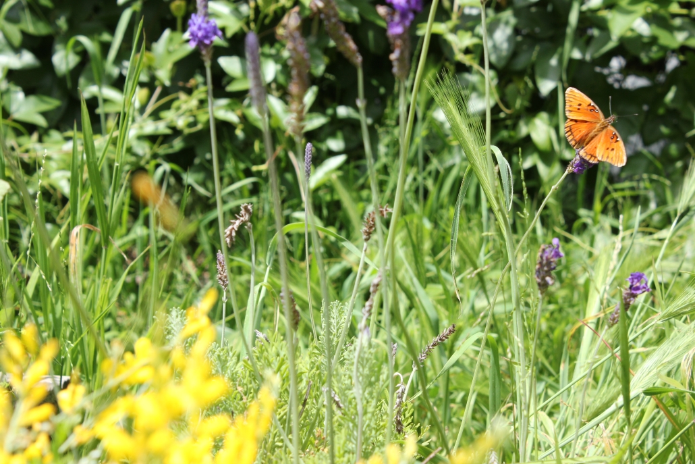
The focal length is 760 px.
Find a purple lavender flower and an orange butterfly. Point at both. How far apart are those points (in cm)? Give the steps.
Purple lavender flower: pixel (629, 295), depth ≈ 55.6 cm
Orange butterfly: pixel (592, 131), depth ≈ 61.2 cm
Difference across the image ≈ 12.8 cm
Depth difference = 61.2 - 55.6 = 5.6 cm
Straight-line distance = sqrt(difference across the image^2 + depth difference^2) = sqrt(12.8^2 + 5.6^2) = 14.0 cm
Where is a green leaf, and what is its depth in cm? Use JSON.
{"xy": [94, 174], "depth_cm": 59.2}
